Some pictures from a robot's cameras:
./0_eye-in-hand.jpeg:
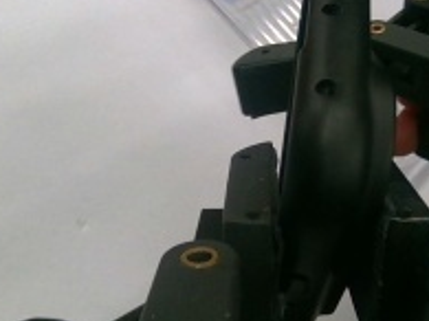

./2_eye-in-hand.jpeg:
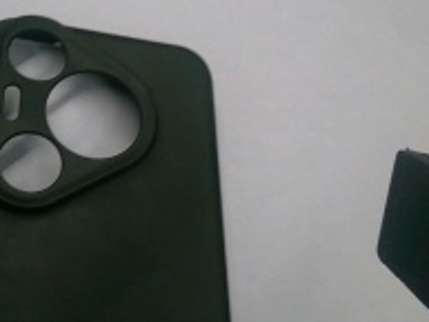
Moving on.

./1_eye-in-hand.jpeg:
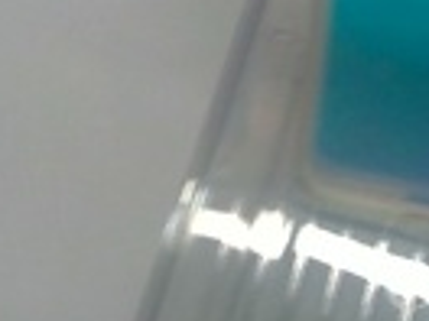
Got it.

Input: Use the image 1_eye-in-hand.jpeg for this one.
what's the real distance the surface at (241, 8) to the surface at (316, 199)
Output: 7.0 cm
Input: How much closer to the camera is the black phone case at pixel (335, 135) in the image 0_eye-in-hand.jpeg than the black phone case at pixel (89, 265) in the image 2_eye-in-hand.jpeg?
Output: 5.0 cm
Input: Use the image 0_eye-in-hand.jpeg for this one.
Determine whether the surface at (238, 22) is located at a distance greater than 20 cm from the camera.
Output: yes
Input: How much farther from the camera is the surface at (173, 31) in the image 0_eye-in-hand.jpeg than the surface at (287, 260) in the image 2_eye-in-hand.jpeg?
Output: 15.2 cm
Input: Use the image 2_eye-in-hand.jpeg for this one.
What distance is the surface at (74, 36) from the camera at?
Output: 14.9 cm
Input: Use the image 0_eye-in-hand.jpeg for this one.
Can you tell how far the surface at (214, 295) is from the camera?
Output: 6.5 cm
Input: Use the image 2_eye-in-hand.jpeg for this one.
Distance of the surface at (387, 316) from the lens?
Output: 17.4 cm
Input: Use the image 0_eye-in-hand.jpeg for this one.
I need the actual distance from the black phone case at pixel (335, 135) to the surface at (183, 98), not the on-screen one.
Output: 22.8 cm
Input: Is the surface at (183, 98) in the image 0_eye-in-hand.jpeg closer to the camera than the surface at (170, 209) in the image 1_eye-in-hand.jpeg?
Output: no
